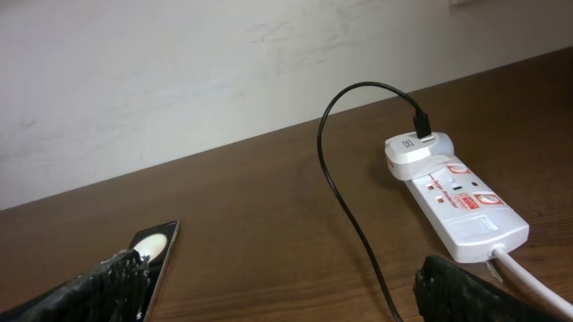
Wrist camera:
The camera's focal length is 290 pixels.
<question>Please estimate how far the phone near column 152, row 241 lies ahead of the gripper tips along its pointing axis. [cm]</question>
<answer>roughly 24.7 centimeters</answer>
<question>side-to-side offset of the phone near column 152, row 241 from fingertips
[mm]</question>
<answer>185 millimeters left</answer>
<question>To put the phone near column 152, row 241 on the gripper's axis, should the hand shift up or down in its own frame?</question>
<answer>down</answer>
